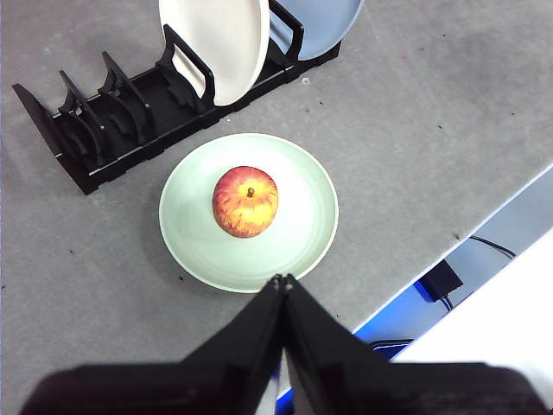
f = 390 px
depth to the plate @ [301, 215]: 45.8 cm
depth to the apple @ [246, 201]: 39.5 cm
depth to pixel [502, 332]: 42.2 cm
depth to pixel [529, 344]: 41.8 cm
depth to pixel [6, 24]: 58.5 cm
